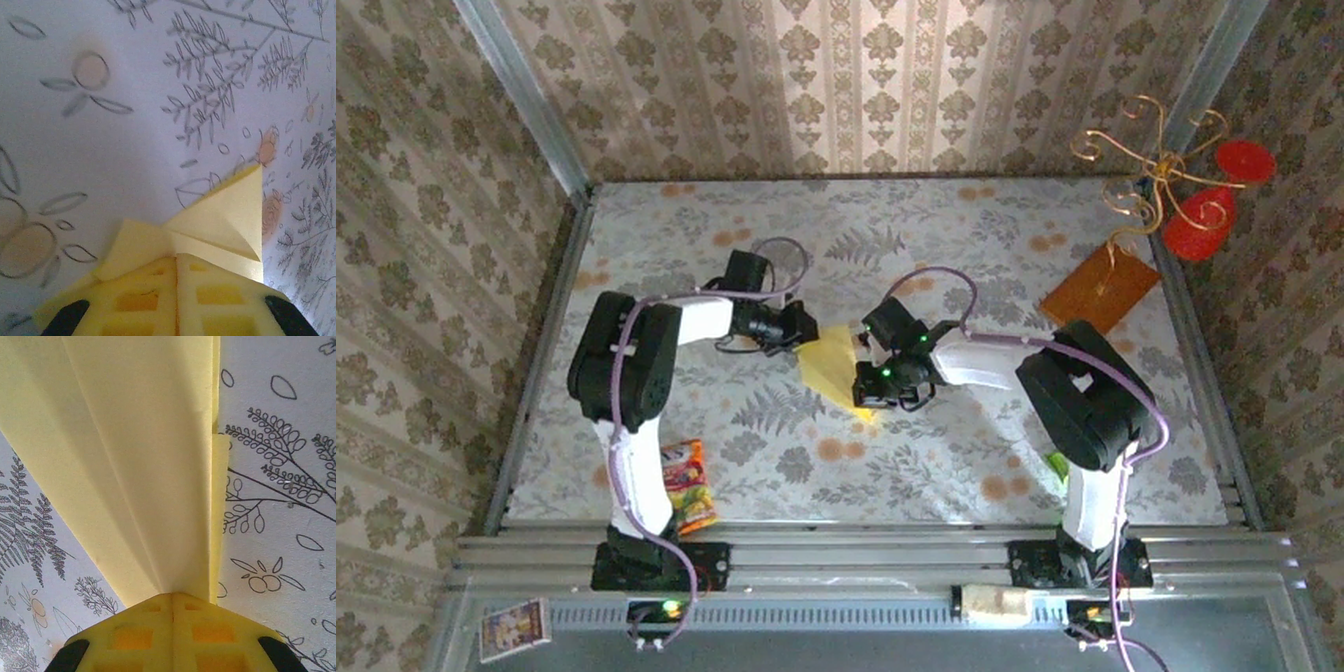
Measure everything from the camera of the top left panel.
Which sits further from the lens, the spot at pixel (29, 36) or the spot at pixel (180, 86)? The spot at pixel (180, 86).
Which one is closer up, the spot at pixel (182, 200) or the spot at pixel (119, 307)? The spot at pixel (119, 307).
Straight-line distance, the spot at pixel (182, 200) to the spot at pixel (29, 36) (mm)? 63 mm.
